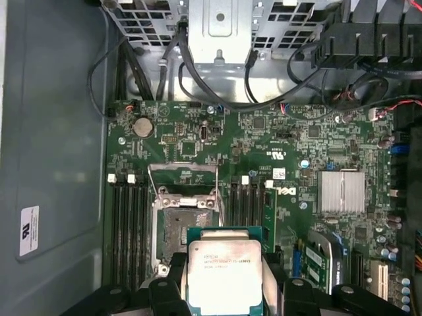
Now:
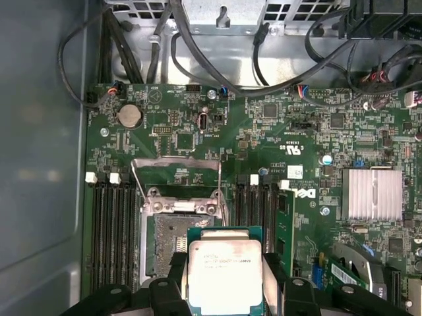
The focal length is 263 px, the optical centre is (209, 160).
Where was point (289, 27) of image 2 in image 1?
[275, 52]
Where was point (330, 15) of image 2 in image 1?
[308, 45]
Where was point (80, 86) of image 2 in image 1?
[102, 103]
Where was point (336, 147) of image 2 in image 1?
[313, 153]
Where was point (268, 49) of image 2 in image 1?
[257, 70]
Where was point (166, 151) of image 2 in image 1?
[173, 157]
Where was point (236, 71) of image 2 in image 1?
[231, 89]
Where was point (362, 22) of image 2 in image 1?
[326, 59]
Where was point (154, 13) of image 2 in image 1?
[163, 42]
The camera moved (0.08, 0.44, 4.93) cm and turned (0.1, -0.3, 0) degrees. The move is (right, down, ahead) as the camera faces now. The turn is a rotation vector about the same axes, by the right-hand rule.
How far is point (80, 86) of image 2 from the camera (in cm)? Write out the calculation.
Match in image 1: (102, 103)
Lens distortion: small
With the camera's turn undone = (102, 103) rotated by (-0.1, 0.3, 0) degrees = (104, 104)
Shift in x = 104 - 80 = 24 px
Pixels from centre = 104 - 209 = -105 px
Depth = (focal length * move right - pixels from centre * move ahead) / shift = (263 * 0.08 - (-105) * 4.93) / 24 = (21.04 - (-517.65)) / 24 = 538.69 / 24 = 22.4 cm
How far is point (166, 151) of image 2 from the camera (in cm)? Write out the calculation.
Match in image 1: (173, 157)
Lens distortion: small
With the camera's turn undone = (173, 157) rotated by (-0.1, 0.3, 0) degrees = (174, 157)
Shift in x = 174 - 166 = 8 px, too small to triangulate
Depth: about 23.0 cm
